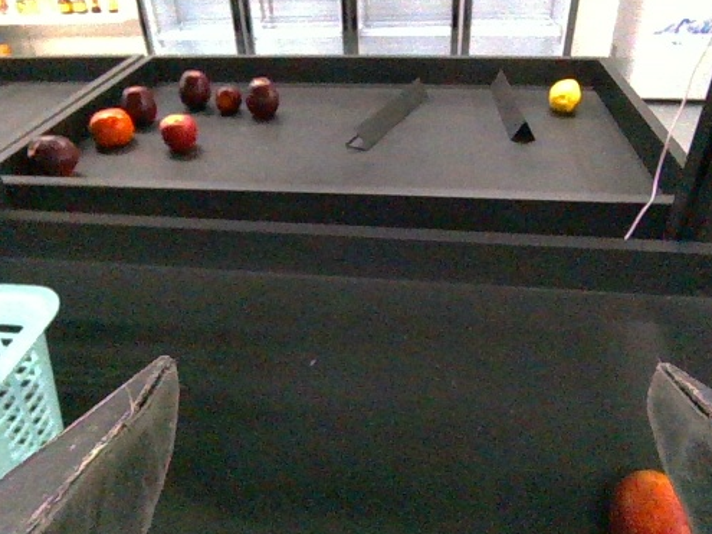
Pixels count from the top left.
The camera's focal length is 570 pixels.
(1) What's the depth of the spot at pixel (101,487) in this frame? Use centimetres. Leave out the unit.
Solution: 7.5
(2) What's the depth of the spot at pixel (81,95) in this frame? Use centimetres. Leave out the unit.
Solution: 129.1
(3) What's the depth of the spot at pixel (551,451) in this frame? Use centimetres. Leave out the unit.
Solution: 56.9
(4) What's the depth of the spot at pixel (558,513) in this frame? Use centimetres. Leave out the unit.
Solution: 51.1
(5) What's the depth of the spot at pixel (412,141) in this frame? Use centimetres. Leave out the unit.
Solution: 117.9
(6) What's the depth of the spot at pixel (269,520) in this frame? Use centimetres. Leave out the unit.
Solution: 51.9
